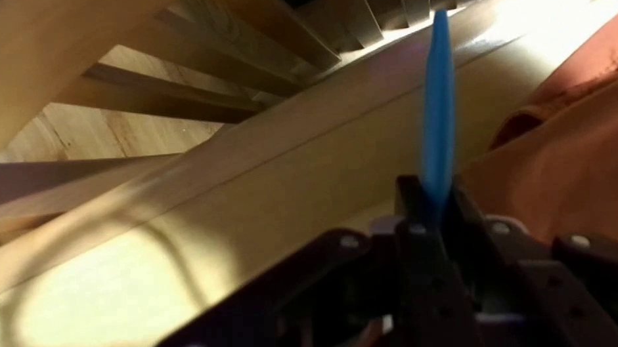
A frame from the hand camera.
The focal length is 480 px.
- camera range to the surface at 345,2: 31.5 cm.
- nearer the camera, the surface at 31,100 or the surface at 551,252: The surface at 551,252.
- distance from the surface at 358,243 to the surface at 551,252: 4.7 cm.
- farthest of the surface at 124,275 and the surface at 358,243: The surface at 124,275.
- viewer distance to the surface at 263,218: 27.0 cm.
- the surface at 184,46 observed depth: 26.7 cm.
